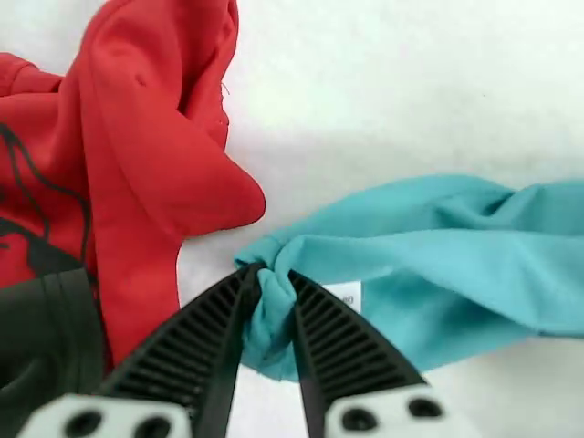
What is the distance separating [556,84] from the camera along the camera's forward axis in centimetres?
18.6

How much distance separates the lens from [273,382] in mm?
235

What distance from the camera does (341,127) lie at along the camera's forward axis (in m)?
0.195

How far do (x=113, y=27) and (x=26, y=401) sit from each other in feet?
0.519

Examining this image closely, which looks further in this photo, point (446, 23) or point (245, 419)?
point (245, 419)

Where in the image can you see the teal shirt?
[438, 255]

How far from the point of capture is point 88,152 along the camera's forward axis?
0.157 meters

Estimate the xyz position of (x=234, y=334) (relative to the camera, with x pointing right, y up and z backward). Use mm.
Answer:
(-15, -30, -107)

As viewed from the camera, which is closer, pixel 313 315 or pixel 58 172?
pixel 313 315

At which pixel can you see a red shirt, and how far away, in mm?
(138, 163), 154 mm

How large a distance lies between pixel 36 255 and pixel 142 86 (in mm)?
109

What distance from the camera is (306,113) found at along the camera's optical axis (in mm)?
194

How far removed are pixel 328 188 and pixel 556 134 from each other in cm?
10.8

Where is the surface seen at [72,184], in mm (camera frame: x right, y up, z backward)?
(-97, 15, -183)

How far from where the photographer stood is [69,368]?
0.192 m

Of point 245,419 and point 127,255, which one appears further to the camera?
point 245,419

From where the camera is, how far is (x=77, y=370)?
19.3cm

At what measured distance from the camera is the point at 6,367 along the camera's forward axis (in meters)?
0.172

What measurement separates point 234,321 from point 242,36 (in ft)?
0.443
